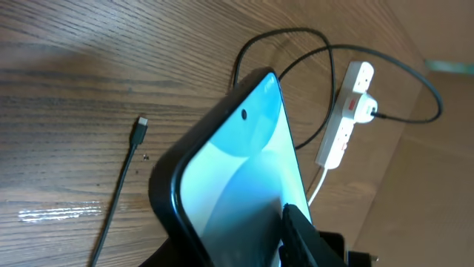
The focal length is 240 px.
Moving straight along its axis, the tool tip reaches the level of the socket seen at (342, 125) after 13.3 in.
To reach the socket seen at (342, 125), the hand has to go right.
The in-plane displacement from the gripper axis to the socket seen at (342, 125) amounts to 7.7 in right and 4.3 in down.
